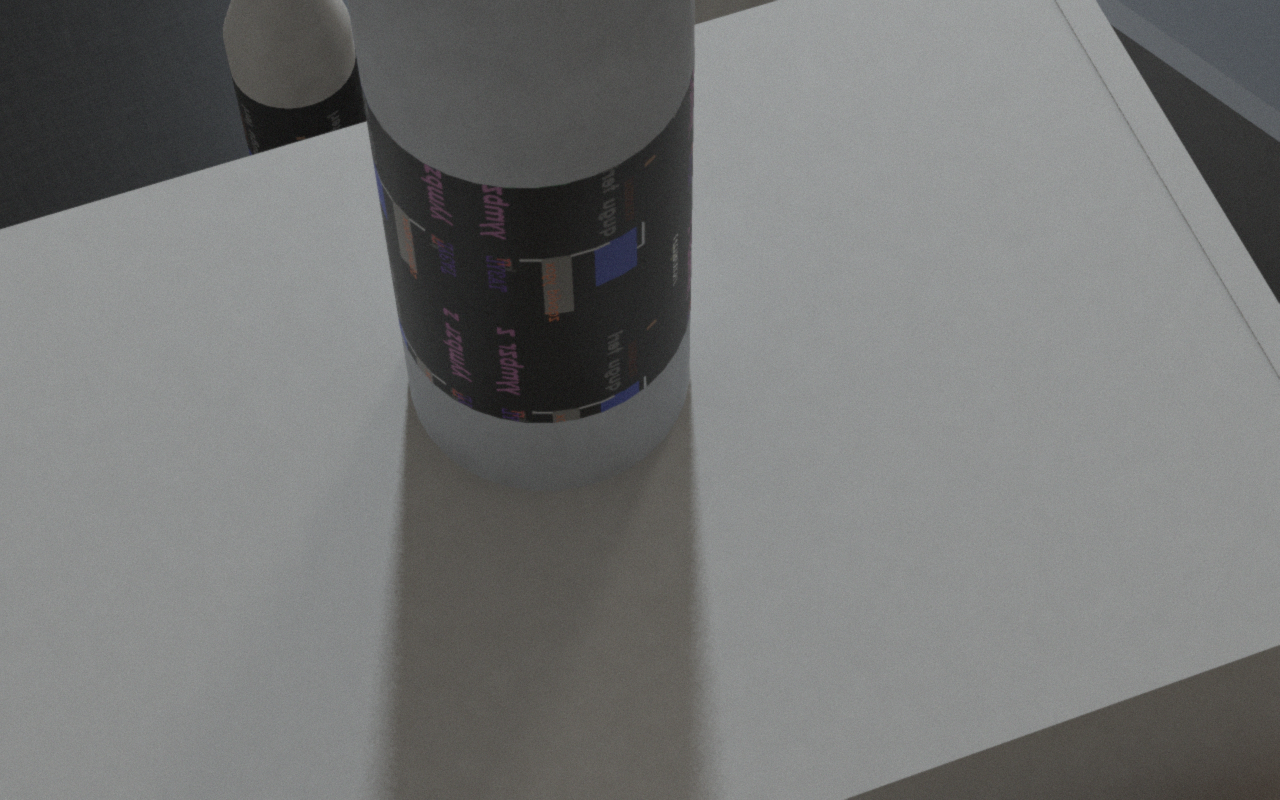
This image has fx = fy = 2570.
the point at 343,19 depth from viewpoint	1.20 m
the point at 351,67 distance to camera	1.22 m
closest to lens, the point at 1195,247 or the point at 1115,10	the point at 1195,247
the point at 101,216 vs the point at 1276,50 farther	the point at 1276,50
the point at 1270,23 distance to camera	1.38 m
